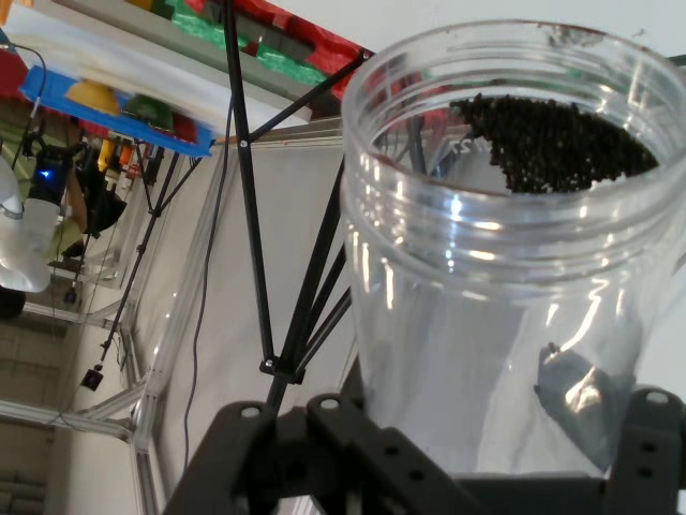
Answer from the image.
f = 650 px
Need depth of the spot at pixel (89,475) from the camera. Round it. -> 3.42m.
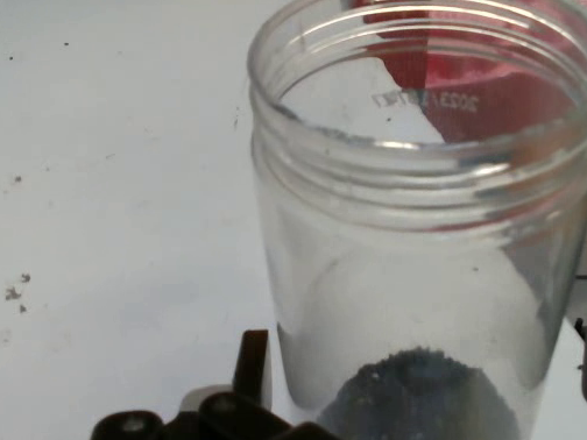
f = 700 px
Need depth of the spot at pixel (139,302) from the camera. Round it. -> 0.32m.
